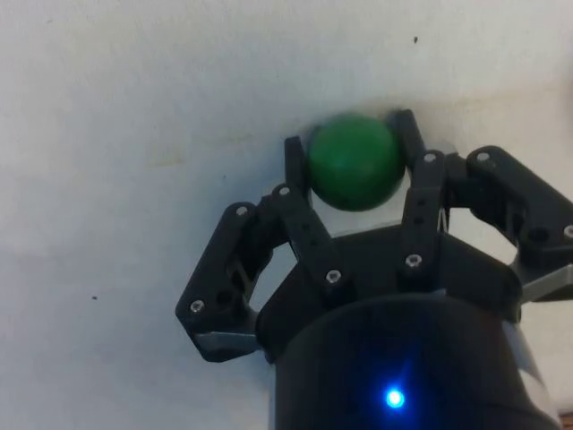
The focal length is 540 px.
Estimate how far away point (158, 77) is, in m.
0.244
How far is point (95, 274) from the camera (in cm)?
32.1
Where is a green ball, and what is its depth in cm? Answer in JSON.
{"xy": [354, 156], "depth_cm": 22.8}
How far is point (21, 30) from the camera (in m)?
0.232
